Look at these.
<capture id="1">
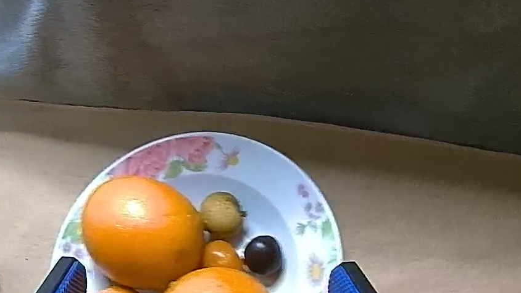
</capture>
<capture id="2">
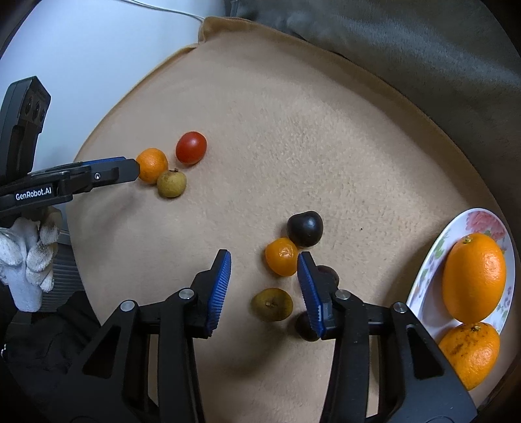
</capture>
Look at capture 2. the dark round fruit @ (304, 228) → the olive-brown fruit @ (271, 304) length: 5.8 cm
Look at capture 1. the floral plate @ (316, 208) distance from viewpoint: 20.9 cm
